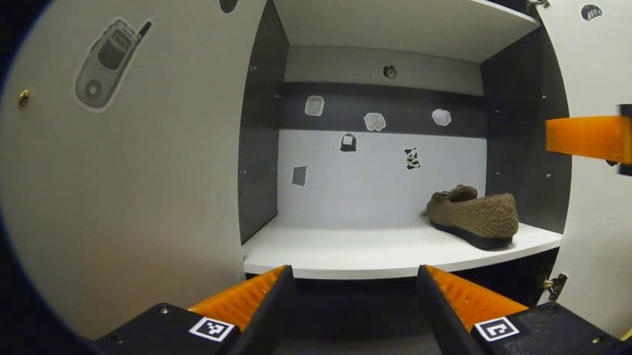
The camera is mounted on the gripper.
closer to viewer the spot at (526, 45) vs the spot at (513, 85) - The spot at (526, 45).
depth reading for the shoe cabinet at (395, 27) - 14.9 in.
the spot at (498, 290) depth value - 14.7 in.
